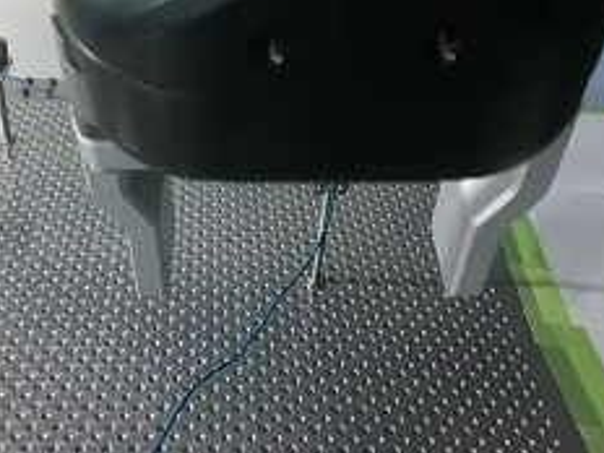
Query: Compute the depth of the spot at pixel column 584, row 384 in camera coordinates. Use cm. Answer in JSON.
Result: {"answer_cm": 69.4}
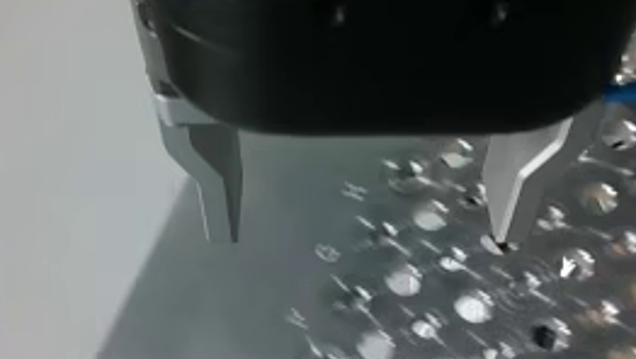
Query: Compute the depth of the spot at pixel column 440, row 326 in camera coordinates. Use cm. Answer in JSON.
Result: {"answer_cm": 19.7}
